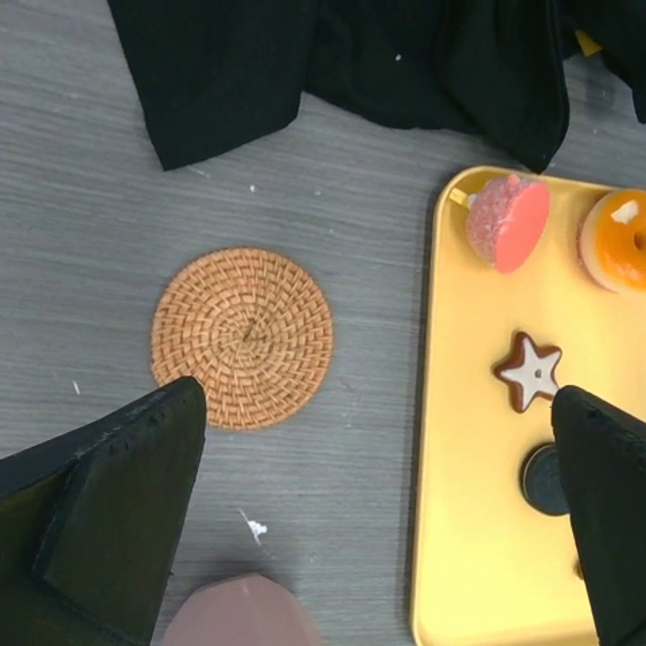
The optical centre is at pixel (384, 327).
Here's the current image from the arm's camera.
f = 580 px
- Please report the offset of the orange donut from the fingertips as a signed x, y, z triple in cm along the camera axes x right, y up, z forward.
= (15.7, 7.0, 21.0)
